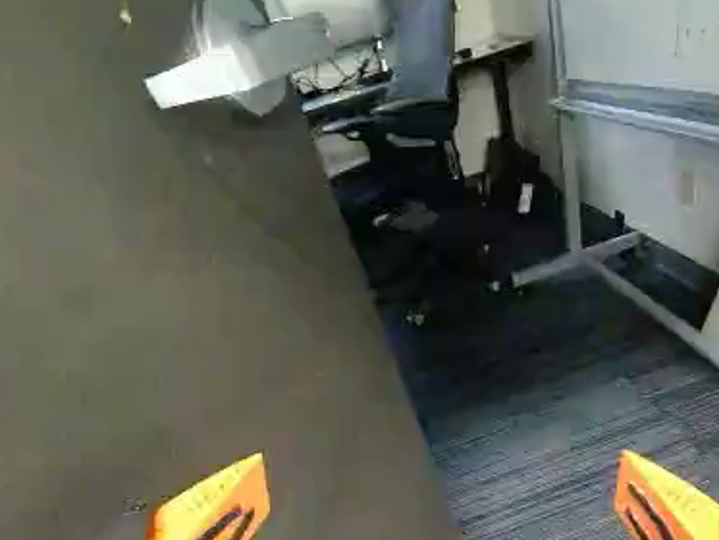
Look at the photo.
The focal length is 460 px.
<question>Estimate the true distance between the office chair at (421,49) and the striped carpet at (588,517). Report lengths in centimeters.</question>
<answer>~166.4 centimeters.</answer>
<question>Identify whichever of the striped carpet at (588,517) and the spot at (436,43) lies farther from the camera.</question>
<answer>The spot at (436,43).</answer>
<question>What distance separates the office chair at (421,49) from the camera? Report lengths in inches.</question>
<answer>~72.4 inches.</answer>
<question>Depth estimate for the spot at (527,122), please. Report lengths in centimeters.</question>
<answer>~248.8 centimeters.</answer>
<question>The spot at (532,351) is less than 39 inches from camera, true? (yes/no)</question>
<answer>No.</answer>
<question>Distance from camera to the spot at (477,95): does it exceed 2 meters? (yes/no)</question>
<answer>Yes.</answer>
